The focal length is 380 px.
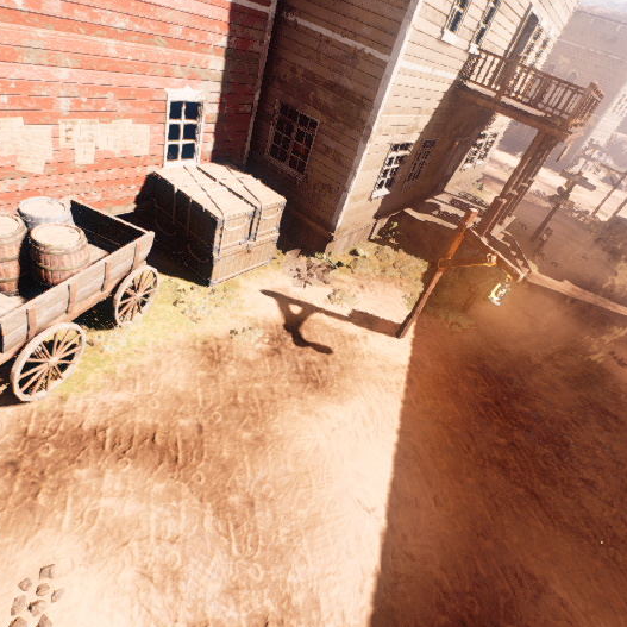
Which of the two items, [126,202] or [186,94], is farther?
[126,202]

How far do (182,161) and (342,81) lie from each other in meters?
3.95

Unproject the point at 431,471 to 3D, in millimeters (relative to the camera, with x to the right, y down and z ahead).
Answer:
(2020, 2688, 6560)

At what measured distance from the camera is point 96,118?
6.60 metres

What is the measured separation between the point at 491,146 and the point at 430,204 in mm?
7273

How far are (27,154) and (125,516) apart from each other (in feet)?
18.6

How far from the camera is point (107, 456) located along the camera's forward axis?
5326 mm

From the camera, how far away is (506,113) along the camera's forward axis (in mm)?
9784

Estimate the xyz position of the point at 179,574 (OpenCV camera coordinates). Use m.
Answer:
(-1.55, 3.01, 4.60)

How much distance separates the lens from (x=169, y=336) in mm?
7134

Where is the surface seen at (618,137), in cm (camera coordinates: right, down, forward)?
(3756, -2172, 4485)

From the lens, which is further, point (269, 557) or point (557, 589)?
point (557, 589)

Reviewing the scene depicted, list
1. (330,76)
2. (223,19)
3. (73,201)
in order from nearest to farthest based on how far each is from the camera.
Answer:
(73,201) < (223,19) < (330,76)

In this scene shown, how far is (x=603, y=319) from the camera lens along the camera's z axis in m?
13.1

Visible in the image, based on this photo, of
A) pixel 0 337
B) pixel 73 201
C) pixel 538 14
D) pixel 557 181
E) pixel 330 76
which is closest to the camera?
pixel 0 337

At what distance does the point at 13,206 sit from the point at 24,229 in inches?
70.4

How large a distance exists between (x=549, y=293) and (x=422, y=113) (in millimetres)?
8112

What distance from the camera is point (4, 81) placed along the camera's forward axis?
539 centimetres

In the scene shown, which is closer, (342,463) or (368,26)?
(342,463)

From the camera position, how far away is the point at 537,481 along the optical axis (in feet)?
23.1

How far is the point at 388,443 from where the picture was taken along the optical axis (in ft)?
22.1

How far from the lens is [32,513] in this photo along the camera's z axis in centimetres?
465

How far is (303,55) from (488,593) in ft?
34.5
